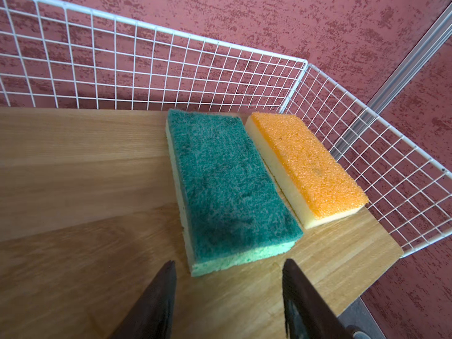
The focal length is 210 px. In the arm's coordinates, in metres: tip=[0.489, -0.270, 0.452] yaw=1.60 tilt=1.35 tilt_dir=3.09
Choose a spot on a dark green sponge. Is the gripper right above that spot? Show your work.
Dark green sponge: at (224, 186)
Where the gripper would land: (211, 293)
Error right in the image ≈ -0.001 m
Error up in the image ≈ 0.051 m
Image right, in the arm's axes = (cos(yaw), sin(yaw)) = (cos(1.60), sin(1.60)) = (-0.029, 1.000)
Image up, in the arm's axes = (-sin(yaw), cos(yaw)) = (-1.000, -0.029)
Move = error right × image right + error up × image up = -0.001 × (-0.029, 1.000) + 0.051 × (-1.000, -0.029) = (-0.051, -0.002) m
Target = tip + move = (0.489, -0.270) + (-0.051, -0.002) = (0.438, -0.272) m
Distance to move = √((-0.051)² + (-0.002)²) = 0.051 m
Lined up (within 0.02 m)? 0.051 ≥ 0.02, so no
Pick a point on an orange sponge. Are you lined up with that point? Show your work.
Orange sponge: at (307, 164)
Where the gripper would land: (211, 293)
Error right in the image ≈ 0.079 m
Error up in the image ≈ 0.098 m
Image right, in the arm's axes = (cos(yaw), sin(yaw)) = (cos(1.60), sin(1.60)) = (-0.029, 1.000)
Image up, in the arm's axes = (-sin(yaw), cos(yaw)) = (-1.000, -0.029)
Move = error right × image right + error up × image up = 0.079 × (-0.029, 1.000) + 0.098 × (-1.000, -0.029) = (-0.100, 0.076) m
Target = tip + move = (0.489, -0.270) + (-0.100, 0.076) = (0.389, -0.194) m
Distance to move = √((-0.100)² + 0.076²) = 0.126 m
Lined up (within 0.02 m)? 0.126 ≥ 0.02, so no
